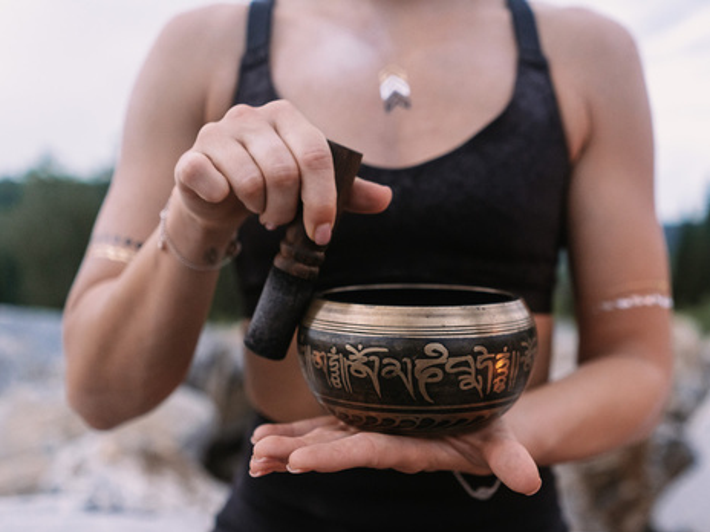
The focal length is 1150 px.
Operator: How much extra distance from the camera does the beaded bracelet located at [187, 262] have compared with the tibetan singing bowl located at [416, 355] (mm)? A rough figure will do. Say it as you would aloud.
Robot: One hundred fifteen millimetres
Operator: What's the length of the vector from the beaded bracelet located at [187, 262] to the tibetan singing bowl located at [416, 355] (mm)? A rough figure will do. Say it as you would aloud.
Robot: Two hundred eight millimetres
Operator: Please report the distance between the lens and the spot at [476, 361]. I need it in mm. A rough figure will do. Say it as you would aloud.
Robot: Seven hundred two millimetres
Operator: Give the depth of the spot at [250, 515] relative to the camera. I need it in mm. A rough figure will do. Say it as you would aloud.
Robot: One thousand five millimetres
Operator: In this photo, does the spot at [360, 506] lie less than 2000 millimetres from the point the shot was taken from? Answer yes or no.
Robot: Yes
